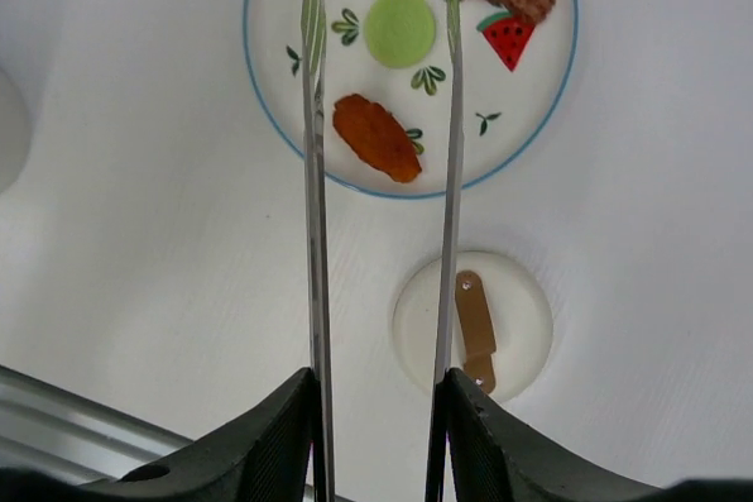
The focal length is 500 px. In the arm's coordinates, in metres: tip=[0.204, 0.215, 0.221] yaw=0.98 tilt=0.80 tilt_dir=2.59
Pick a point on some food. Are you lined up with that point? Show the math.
Food: at (367, 125)
Where the gripper would land if it went straight down: (392, 318)
Offset right in the picture ≈ -0.016 m
Offset up in the picture ≈ 0.121 m
Picture right, in the arm's axes = (cos(yaw), sin(yaw)) = (cos(0.98), sin(0.98)) = (0.557, 0.830)
Picture up, in the arm's axes = (-sin(yaw), cos(yaw)) = (-0.830, 0.557)
Move = offset right × picture right + offset up × picture up = -0.016 × (0.557, 0.830) + 0.121 × (-0.830, 0.557) = (-0.109, 0.054) m
New position = tip + move = (0.204, 0.215) + (-0.109, 0.054) = (0.095, 0.269) m
Length of the move = √((-0.109)² + 0.054²) = 0.122 m
Lined up (within 0.02 m)? 0.122 ≥ 0.02, so no
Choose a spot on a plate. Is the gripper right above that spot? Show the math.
Plate: at (518, 66)
Where the gripper would land if it went straight down: (392, 318)
Offset right in the picture ≈ 0.080 m
Offset up in the picture ≈ 0.163 m
Picture right, in the arm's axes = (cos(yaw), sin(yaw)) = (cos(0.98), sin(0.98)) = (0.557, 0.830)
Picture up, in the arm's axes = (-sin(yaw), cos(yaw)) = (-0.830, 0.557)
Move = offset right × picture right + offset up × picture up = 0.080 × (0.557, 0.830) + 0.163 × (-0.830, 0.557) = (-0.091, 0.157) m
New position = tip + move = (0.204, 0.215) + (-0.091, 0.157) = (0.113, 0.372) m
Length of the move = √((-0.091)² + 0.157²) = 0.181 m
Lined up (within 0.02 m)? 0.181 ≥ 0.02, so no
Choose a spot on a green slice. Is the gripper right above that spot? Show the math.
Green slice: at (399, 25)
Where the gripper would land if it went straight down: (392, 318)
Offset right in the picture ≈ 0.004 m
Offset up in the picture ≈ 0.187 m
Picture right, in the arm's axes = (cos(yaw), sin(yaw)) = (cos(0.98), sin(0.98)) = (0.557, 0.830)
Picture up, in the arm's axes = (-sin(yaw), cos(yaw)) = (-0.830, 0.557)
Move = offset right × picture right + offset up × picture up = 0.004 × (0.557, 0.830) + 0.187 × (-0.830, 0.557) = (-0.153, 0.107) m
New position = tip + move = (0.204, 0.215) + (-0.153, 0.107) = (0.051, 0.322) m
Length of the move = √((-0.153)² + 0.107²) = 0.187 m
Lined up (within 0.02 m)? 0.187 ≥ 0.02, so no
